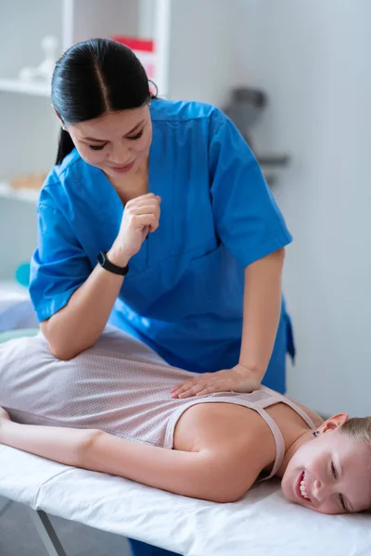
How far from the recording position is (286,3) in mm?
2479

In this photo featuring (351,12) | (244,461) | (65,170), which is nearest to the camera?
(244,461)

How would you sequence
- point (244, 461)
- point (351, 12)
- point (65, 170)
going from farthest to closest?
point (351, 12) > point (65, 170) > point (244, 461)

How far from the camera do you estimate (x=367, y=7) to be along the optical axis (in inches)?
90.3

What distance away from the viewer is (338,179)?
2447 millimetres

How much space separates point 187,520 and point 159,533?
5cm

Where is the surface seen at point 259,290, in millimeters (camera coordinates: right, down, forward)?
(150, 25, 1446)

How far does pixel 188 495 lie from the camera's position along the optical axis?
122cm

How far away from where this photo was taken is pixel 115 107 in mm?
1229

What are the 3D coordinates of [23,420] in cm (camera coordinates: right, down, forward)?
(-34, 30, 151)

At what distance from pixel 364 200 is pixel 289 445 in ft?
4.13

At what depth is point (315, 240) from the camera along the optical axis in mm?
2547

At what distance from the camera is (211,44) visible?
8.05 feet

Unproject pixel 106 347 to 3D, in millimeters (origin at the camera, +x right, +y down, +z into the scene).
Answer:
(-178, 155, 1600)

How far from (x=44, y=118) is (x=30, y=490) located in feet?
6.63

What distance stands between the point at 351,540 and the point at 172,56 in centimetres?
167

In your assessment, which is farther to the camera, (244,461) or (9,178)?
(9,178)

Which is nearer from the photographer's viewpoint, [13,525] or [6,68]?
[13,525]

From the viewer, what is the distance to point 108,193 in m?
1.48

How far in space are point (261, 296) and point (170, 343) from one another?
0.33m

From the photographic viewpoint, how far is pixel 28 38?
2861 mm

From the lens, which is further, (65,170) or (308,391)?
(308,391)

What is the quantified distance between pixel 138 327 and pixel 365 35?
1.29 m
